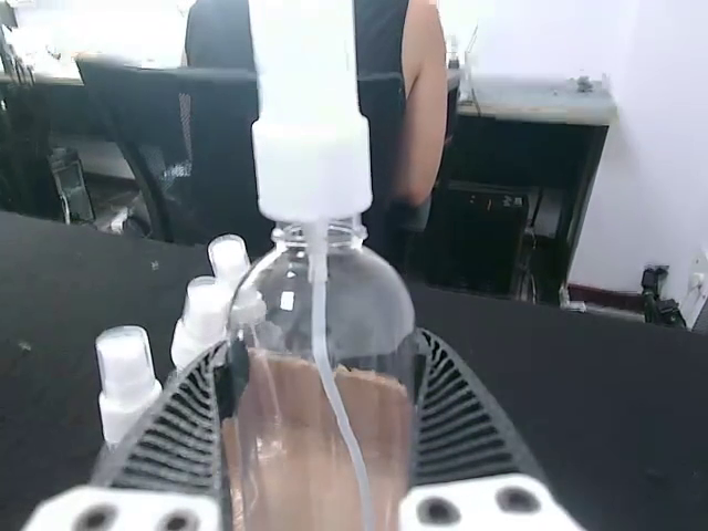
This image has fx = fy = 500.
What's the camera's distance to the bottle at 321,331? Reply in plain English.

Around 10.7 centimeters.

From the camera's point of view, which is nearer: point 159,486 or point 221,377? Reply in plain English.

That's point 159,486.

what depth is point 341,367 at
Reply in plain English.

Looks like 10.8 centimeters.

camera to point 39,94 distance pls
Reply in plain English.

I'd estimate 180.2 centimeters.

How far does the bottle at 321,331 sit from point 39,94? Reply in plain English.

Somewhere around 210.9 centimeters.

